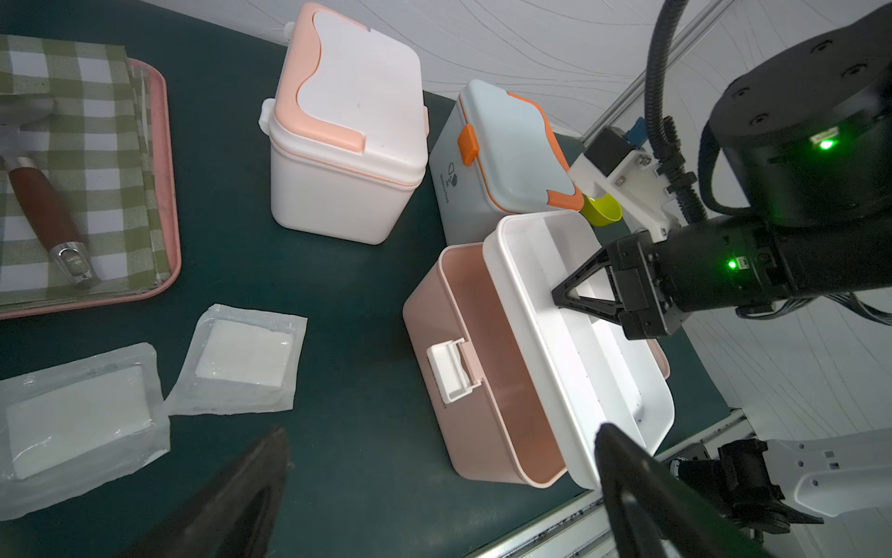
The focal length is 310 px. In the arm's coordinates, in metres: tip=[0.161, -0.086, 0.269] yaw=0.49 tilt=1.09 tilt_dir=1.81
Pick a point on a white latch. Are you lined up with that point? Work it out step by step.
White latch: at (444, 357)
Going straight down, the gripper lands at: (320, 471)
Error right in the image ≈ 0.071 m
Error up in the image ≈ 0.078 m
Image right, in the arm's axes = (cos(yaw), sin(yaw)) = (cos(0.49), sin(0.49)) = (0.882, 0.471)
Image up, in the arm's axes = (-sin(yaw), cos(yaw)) = (-0.471, 0.882)
Move = error right × image right + error up × image up = 0.071 × (0.882, 0.471) + 0.078 × (-0.471, 0.882) = (0.026, 0.102) m
New position = tip + move = (0.161, -0.086) + (0.026, 0.102) = (0.187, 0.016) m
Distance to move = √(0.026² + 0.102²) = 0.105 m
Lined up (within 0.02 m)? 0.105 ≥ 0.02, so no
